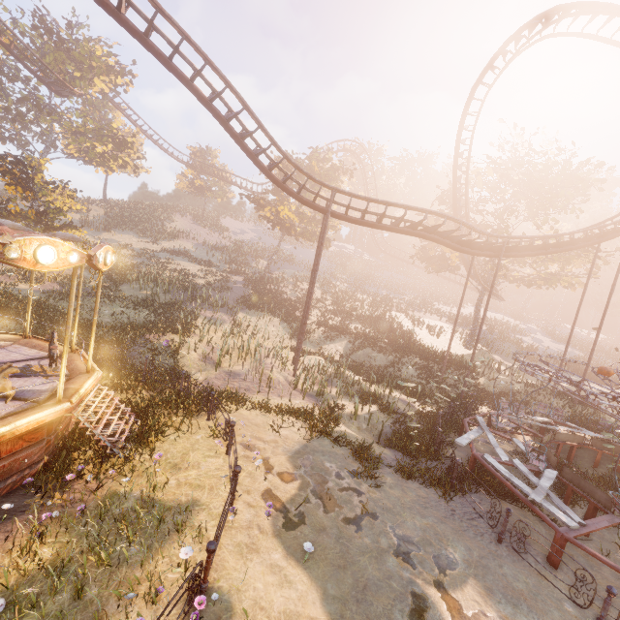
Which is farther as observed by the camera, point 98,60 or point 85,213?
point 85,213

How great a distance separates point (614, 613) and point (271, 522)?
7.52 meters

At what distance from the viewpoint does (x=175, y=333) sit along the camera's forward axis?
669 inches

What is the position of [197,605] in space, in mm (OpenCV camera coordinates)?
(-1689, 4430, 4641)

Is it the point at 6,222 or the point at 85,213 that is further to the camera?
the point at 85,213

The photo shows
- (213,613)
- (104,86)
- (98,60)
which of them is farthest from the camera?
(104,86)

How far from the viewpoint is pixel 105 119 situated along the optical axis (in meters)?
45.2

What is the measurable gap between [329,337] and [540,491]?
17458mm

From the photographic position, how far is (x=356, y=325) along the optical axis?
102 ft

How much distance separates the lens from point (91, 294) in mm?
19891

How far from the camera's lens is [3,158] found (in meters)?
17.9

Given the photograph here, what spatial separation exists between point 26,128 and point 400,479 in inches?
1925

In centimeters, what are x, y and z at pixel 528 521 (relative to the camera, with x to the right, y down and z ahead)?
(654, 634, 928)

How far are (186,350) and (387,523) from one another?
38.7 feet

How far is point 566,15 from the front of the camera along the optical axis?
677 inches

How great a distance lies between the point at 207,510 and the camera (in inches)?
270

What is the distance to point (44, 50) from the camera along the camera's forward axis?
2752 cm

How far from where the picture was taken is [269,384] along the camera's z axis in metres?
14.1

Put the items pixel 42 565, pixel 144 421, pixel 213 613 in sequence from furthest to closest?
pixel 144 421
pixel 42 565
pixel 213 613

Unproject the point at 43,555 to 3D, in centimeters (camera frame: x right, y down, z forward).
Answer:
(-465, 428, 540)

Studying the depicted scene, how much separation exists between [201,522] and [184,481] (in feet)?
6.08

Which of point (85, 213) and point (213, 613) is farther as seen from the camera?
point (85, 213)

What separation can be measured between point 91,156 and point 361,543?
40.2m
